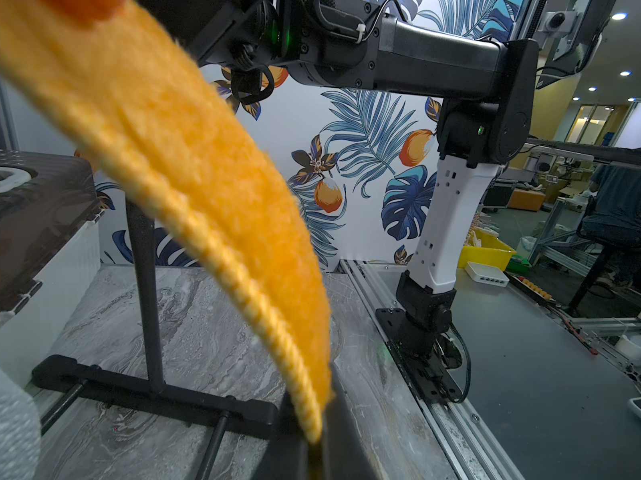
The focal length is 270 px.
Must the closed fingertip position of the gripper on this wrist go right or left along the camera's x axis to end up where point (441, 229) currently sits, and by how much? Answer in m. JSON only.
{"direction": "right", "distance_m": 0.182}

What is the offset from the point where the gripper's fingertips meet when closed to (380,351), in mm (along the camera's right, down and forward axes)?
(114, 148, 418)

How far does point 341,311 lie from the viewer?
59.0 centimetres

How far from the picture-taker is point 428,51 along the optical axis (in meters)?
0.252

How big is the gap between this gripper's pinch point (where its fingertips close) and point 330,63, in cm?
21.0

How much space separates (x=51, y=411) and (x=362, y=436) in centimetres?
37.8

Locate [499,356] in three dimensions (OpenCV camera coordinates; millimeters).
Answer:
(363, 220, 561)

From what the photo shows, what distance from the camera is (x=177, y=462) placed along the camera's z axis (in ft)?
1.012

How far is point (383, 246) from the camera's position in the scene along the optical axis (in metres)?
0.801

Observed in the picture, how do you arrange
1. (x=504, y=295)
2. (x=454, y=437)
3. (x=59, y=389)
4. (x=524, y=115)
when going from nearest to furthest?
(x=524, y=115)
(x=59, y=389)
(x=454, y=437)
(x=504, y=295)

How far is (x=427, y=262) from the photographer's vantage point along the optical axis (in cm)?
43.2

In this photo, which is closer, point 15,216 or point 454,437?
point 15,216

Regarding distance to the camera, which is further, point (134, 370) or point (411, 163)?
point (411, 163)

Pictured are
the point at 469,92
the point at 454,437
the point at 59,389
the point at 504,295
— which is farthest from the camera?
the point at 504,295

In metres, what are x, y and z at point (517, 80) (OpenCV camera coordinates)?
(0.222, -0.168, 0.297)

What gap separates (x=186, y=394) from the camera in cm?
35.4

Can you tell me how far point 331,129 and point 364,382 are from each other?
0.495 metres

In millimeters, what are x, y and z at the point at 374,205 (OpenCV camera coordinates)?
(147, -90, 735)

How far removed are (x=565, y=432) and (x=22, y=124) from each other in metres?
1.075

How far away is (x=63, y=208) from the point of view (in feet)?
1.291

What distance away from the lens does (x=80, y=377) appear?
34.3cm

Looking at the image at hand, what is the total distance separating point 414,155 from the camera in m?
0.695

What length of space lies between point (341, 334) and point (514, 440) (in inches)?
11.44

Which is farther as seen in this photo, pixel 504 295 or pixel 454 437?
pixel 504 295

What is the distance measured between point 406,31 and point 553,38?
0.627m

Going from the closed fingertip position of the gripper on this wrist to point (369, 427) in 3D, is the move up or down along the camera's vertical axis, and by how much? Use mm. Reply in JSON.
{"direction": "down", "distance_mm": 198}

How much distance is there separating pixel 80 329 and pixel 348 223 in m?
0.584
